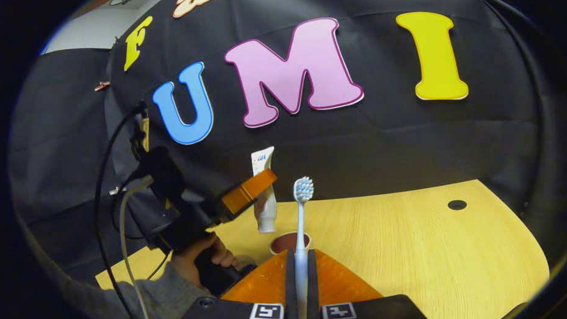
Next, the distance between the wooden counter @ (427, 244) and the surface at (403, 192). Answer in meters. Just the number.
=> 0.277
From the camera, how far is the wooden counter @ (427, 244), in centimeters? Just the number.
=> 27.2
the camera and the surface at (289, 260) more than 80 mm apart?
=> yes
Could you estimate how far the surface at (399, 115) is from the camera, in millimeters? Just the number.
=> 440
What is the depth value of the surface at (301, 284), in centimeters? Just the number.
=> 9.3
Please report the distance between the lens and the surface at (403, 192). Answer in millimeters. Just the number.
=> 521
